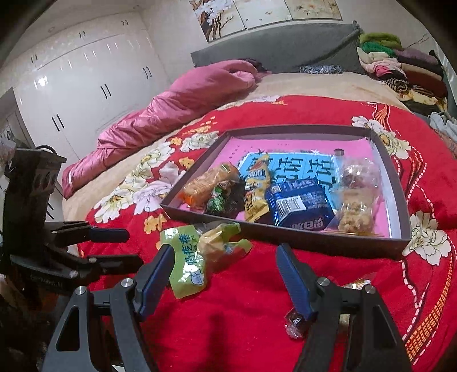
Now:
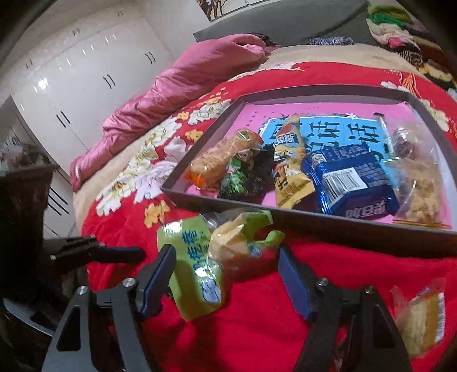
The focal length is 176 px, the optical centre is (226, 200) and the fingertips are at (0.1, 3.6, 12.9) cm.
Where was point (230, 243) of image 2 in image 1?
[212, 242]
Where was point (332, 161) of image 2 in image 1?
[285, 191]
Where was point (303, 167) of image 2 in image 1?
[265, 195]
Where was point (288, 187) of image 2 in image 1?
[252, 208]
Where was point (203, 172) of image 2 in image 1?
[194, 195]
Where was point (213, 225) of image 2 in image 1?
[199, 232]
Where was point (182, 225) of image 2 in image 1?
[178, 230]
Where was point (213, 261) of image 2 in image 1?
[199, 256]
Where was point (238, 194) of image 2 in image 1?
[219, 212]
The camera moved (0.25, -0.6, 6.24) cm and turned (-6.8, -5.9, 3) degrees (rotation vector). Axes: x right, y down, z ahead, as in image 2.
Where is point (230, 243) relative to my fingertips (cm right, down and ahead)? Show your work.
Match in image 1: (212, 242)
Lens distortion: small
With the camera's turn undone = (212, 242) rotated by (6.8, 5.9, -3) degrees = (232, 221)
Shift in y = 221 - 243 = -22 px
Pixels from centre = 221 - 200 = 21 px
Depth = (focal length * move down - pixels from centre * move ahead) / shift = (176 * (-0.6) - 21 * 6.24) / (-22) = (-105.6 - 131.04) / (-22) = -236.64 / (-22) = 10.8 cm
Right of the camera = (x - centre x) * depth / focal length = (230 - 226) * 10.8 / 176 = 0.2 cm
Down from the camera = (y - centre y) * depth / focal length = (243 - 200) * 10.8 / 176 = 2.6 cm
Offset = (right, down, depth) - fingertips = (0.2, 2.6, 10.8) - (0.1, 3.6, 12.9) = (0.1, -1.0, -2.1) cm
If I closed now, would that point be between the fingertips? maybe
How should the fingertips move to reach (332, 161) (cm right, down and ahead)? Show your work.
Match in image 1: (285, 191)
Lens distortion: too large to triangulate
Estimated depth ~ 11.0 cm
Right of the camera ~ 7.7 cm
Down from the camera ~ -2.9 cm
Offset = (right, down, depth) - fingertips = (7.7, -2.9, 11.0) - (0.1, 3.6, 12.9) = (7.6, -6.5, -1.9) cm
If I closed now, would that point be between the fingertips? no
